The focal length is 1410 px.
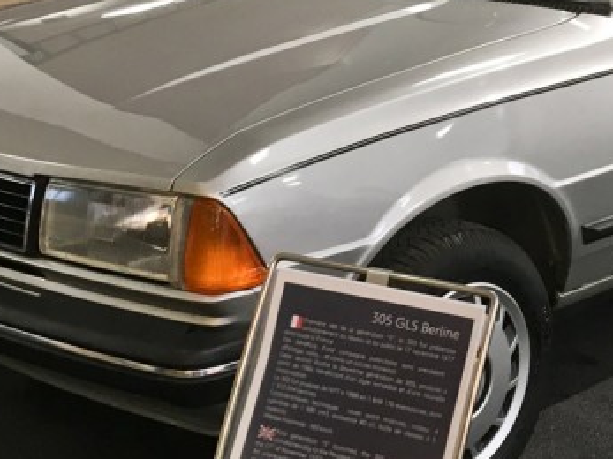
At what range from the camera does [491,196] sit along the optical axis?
314 centimetres

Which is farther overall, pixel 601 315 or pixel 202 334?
pixel 601 315

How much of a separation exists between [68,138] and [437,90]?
0.75m

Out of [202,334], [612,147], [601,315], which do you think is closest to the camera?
[202,334]

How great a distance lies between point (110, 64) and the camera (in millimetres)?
3136

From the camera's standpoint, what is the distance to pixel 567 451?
354cm

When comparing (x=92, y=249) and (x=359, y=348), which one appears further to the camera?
(x=92, y=249)

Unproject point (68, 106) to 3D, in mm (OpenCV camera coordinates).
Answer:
(-485, -252, 2916)

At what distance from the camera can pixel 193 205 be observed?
2575mm

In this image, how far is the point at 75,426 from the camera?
3.71m

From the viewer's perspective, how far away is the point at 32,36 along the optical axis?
346 centimetres

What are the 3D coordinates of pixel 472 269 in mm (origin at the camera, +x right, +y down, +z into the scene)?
(349, 83, 2951)

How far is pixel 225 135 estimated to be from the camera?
267 cm

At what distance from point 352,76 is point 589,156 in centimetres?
65

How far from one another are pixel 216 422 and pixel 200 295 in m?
0.29

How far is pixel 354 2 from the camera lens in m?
3.49

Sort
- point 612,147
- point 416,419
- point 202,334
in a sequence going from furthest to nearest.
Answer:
point 612,147 > point 202,334 > point 416,419

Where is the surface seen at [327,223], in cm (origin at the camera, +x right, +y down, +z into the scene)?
(4, -1, 271)

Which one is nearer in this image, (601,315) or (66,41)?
(66,41)

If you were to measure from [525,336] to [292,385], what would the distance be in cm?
112

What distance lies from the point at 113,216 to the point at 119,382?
311 mm

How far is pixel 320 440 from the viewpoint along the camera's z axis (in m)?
2.16

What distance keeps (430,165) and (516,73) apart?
0.34 meters
